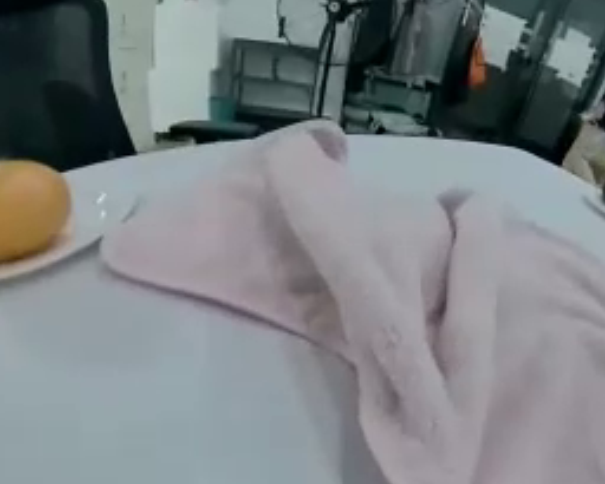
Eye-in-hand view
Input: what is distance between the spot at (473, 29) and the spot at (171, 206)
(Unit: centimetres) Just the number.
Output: 371.0
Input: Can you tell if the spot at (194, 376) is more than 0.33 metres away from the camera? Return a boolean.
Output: false
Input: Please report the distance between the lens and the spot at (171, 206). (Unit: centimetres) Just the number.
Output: 30.1
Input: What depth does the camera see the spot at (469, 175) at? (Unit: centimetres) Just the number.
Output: 47.3
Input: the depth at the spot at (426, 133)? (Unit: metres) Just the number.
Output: 3.384
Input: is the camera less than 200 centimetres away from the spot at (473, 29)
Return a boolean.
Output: false
